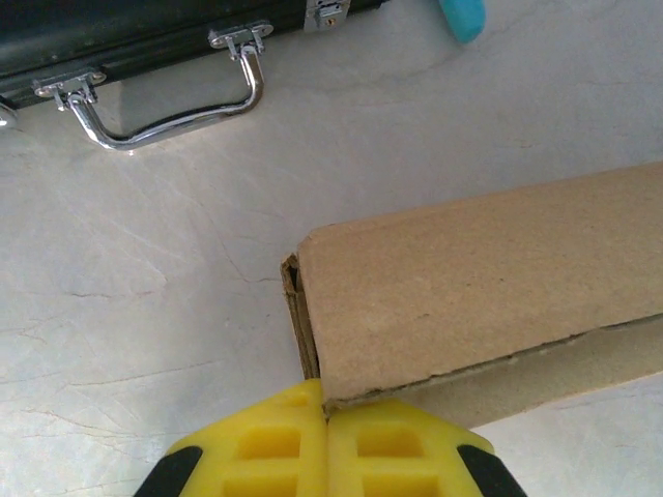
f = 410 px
**Question:** Distance of pixel (640, 125) from the lens (millimetres)? Leave out the unit.
**Answer:** 284

**Question:** From where this photo was taken, how far away is pixel (191, 259) (millimetres)? Leave out the unit.
**Answer:** 247

**Question:** I want to know how far pixel (500, 110) is from the camera. Use millimetres. Leave out the unit.
**Answer:** 272

**Question:** Pixel (48, 163) or pixel (602, 166), which one's closer?
**Answer:** pixel (48, 163)

**Question:** So how far away from us is pixel (318, 471) in this picture (millimetres)? Leave out the unit.
**Answer:** 57

**Question:** What's the range from the camera to pixel (551, 30) (millimetres)? Leave out the unit.
**Answer:** 277

**Question:** how far is pixel (48, 163) from pixel (602, 166) in real life
Use millimetres. Leave out the unit.
**Answer:** 359

